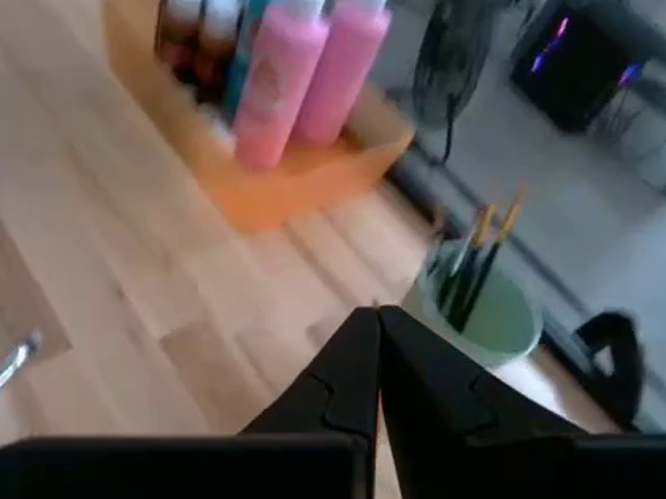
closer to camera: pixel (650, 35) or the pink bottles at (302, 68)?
The pink bottles at (302, 68), I think.
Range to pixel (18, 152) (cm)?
38.1 cm or so.
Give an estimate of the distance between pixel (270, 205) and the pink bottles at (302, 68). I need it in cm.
About 10.6 cm.
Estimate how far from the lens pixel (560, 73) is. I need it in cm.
255.3 cm or so.
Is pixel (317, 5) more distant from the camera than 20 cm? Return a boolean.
true
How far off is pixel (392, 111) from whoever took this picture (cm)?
I'd estimate 47.6 cm.
